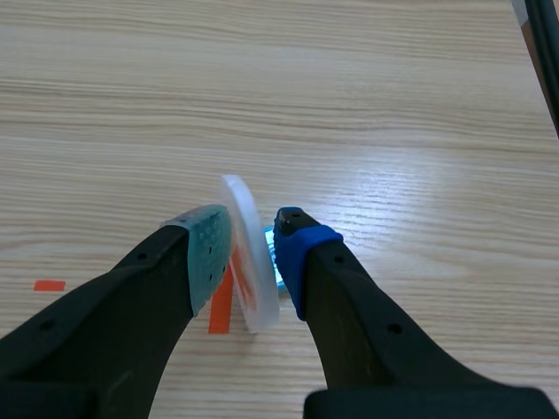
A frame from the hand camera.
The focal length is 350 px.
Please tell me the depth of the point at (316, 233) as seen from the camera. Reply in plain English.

About 0.091 metres.

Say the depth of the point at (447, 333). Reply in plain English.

Roughly 0.197 metres.

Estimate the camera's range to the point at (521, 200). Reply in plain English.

That's 0.237 metres.

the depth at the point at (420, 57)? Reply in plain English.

0.282 metres.

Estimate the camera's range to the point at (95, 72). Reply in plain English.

0.249 metres.

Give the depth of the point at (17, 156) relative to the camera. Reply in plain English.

Roughly 0.218 metres from the viewpoint.

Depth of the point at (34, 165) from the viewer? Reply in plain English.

Its depth is about 0.217 metres.

